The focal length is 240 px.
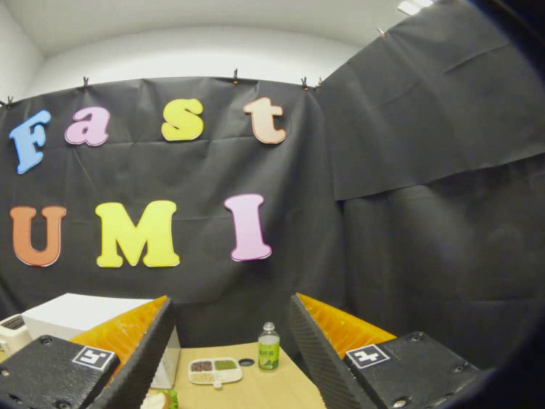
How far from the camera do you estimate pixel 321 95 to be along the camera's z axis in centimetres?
114.3

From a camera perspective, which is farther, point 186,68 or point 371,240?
point 186,68

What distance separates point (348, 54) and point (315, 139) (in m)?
1.234

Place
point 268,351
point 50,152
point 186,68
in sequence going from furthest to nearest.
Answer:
point 186,68 > point 50,152 > point 268,351

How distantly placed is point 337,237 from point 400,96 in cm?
72.9

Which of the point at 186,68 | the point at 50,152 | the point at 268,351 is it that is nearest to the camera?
the point at 268,351

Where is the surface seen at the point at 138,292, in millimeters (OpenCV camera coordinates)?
(-523, 413, 761)

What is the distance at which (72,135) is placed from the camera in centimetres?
72.1

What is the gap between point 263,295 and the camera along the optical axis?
35.81 inches

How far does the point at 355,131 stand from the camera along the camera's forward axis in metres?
0.944

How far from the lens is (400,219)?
74.4 cm

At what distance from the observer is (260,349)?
561mm

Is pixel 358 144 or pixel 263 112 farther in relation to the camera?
pixel 263 112

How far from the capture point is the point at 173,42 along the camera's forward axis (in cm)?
107.5

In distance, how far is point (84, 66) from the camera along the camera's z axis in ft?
2.452

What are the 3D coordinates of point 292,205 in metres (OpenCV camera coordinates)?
(0.088, 0.004, 1.024)

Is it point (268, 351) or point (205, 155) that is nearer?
point (268, 351)

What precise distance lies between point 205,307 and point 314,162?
2.871 ft

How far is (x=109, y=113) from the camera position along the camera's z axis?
2.715 ft

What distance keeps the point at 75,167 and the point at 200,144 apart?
0.596 metres

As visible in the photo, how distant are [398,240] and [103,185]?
120.4 centimetres

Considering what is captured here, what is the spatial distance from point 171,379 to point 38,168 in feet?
3.623

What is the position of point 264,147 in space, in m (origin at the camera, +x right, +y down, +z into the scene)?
(-0.030, -0.297, 1.045)
